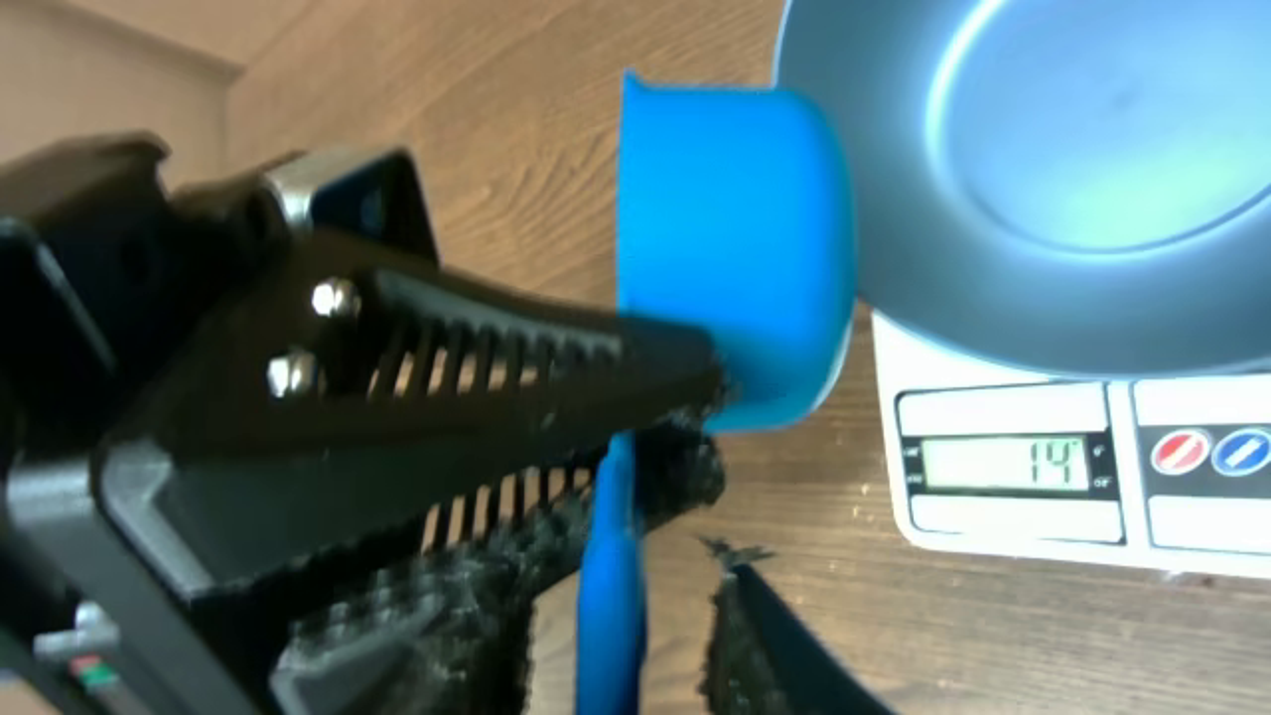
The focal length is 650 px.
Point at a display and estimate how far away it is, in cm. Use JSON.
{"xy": [982, 463], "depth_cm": 23.4}
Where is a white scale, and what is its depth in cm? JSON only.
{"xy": [1097, 473], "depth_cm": 21.3}
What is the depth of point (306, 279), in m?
0.104
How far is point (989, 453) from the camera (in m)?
0.232
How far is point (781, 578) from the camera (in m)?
0.301
